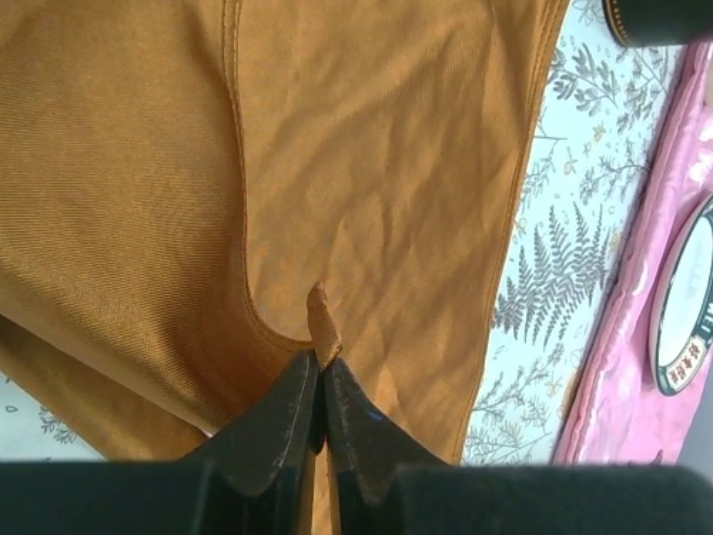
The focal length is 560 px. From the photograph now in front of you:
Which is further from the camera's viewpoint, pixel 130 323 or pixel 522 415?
pixel 522 415

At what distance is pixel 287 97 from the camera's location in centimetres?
20.3

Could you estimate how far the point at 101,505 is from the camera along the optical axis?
30mm

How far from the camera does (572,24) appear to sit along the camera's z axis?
1.082 feet

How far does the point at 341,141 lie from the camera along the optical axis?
22.4cm

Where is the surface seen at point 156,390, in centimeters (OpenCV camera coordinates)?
(-6.2, 3.8, 16.6)

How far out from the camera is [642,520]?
0.103ft

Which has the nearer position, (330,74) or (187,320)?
(187,320)

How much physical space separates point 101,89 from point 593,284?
0.372 meters

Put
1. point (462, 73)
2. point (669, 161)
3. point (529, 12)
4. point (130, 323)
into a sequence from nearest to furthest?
point (130, 323) → point (462, 73) → point (529, 12) → point (669, 161)

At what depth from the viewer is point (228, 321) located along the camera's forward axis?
0.184m

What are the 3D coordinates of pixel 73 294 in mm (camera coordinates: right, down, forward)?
(-78, 7, 149)

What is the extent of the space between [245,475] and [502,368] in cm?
30.8

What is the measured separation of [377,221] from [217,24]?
0.340 ft

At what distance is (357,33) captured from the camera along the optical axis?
0.718 feet

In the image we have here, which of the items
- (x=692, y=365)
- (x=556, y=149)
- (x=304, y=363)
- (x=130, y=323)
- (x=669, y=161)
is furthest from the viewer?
(x=692, y=365)

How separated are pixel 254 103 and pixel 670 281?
0.405 meters

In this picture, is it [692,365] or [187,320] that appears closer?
[187,320]

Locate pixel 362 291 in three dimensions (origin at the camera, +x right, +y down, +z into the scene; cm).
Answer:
(0.3, 1.1, 25.0)

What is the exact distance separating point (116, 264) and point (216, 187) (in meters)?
0.042

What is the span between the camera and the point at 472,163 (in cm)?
28.7

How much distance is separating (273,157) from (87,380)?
3.88 inches

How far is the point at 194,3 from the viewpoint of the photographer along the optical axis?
17.2 centimetres
